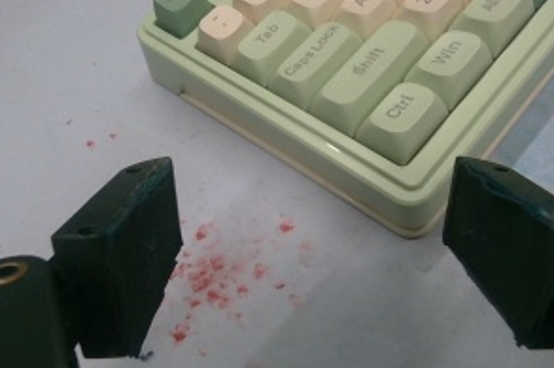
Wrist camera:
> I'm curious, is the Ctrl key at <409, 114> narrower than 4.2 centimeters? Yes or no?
yes
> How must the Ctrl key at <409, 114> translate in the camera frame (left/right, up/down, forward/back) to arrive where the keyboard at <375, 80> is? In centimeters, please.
0.8 centimeters left, 1.2 centimeters up and 0.8 centimeters forward
